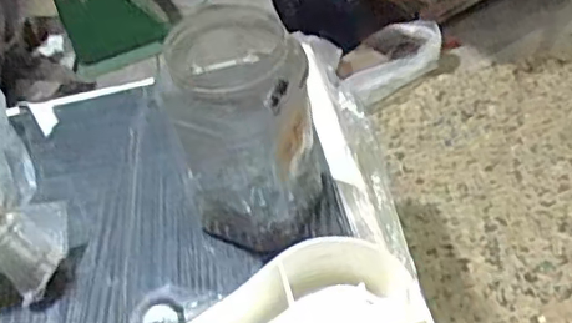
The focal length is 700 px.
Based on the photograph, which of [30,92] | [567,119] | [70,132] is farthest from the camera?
[30,92]

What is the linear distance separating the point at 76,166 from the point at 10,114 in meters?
0.185

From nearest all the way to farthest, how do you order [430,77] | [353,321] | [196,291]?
1. [353,321]
2. [196,291]
3. [430,77]

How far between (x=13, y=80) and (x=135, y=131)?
1188 mm

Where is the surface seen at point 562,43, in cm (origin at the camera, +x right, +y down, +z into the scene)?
(75.2, -32.2, 190.4)

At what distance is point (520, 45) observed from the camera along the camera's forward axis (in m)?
1.912

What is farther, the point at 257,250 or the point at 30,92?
the point at 30,92

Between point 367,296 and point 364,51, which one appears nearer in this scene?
point 367,296

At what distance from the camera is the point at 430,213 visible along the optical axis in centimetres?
150.3

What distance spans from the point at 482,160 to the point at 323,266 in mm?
943

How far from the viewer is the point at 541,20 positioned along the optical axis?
1962 mm

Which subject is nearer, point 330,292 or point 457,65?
point 330,292

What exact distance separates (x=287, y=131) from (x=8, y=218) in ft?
1.224

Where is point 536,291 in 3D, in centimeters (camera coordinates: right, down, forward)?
(47.7, 24.7, 133.1)

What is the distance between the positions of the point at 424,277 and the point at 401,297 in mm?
680

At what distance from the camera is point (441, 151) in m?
1.621

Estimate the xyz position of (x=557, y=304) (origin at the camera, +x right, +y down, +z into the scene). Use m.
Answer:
(0.508, 0.268, 1.307)

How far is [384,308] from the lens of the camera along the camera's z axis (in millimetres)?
730

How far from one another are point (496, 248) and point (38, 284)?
0.900m

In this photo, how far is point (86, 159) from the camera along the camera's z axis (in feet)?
3.591

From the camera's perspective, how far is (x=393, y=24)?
6.142ft

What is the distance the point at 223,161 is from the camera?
845mm

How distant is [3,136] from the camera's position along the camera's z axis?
1.096 meters
